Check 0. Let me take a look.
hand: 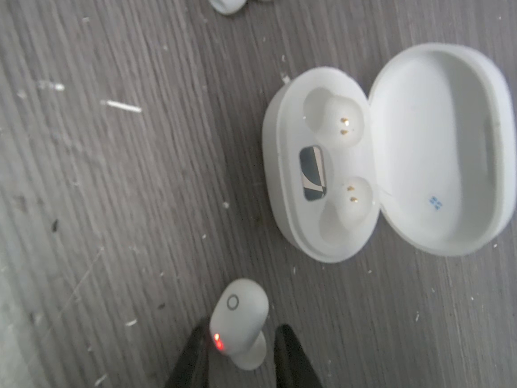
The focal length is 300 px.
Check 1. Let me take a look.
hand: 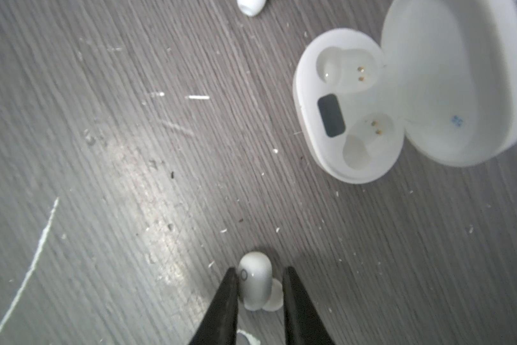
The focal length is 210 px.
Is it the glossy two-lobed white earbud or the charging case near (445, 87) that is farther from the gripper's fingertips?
The charging case.

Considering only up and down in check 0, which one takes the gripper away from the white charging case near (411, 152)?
Down.

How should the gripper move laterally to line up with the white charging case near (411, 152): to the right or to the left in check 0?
Right.

